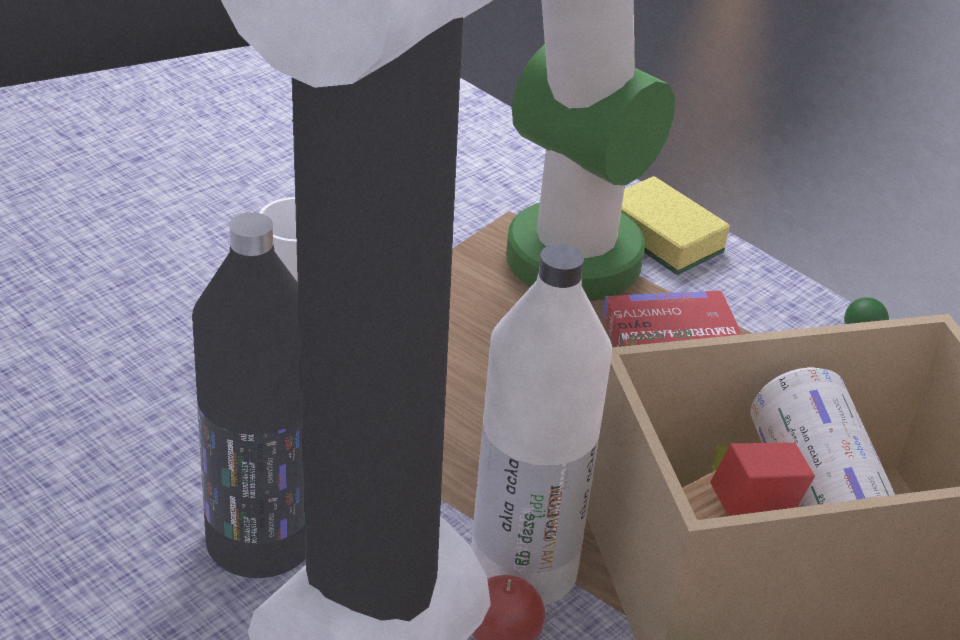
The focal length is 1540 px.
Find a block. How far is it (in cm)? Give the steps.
Pixel: (761, 477)
Endpoints: (710, 482), (811, 470)
Size in pixels = √((811 − 710)² + (482 − 470)²) = 102 px
Actual size ≈ 7.5 cm
Distance = focal length × actual size / size in pixels = 1540 × 7.5 / 102 = 113.2 cm
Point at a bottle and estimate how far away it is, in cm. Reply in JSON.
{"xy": [250, 407], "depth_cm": 110.9}
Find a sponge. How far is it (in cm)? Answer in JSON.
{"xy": [674, 225], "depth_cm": 158.8}
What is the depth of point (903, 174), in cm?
304.8
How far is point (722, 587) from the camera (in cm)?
110.3
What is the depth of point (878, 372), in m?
1.28
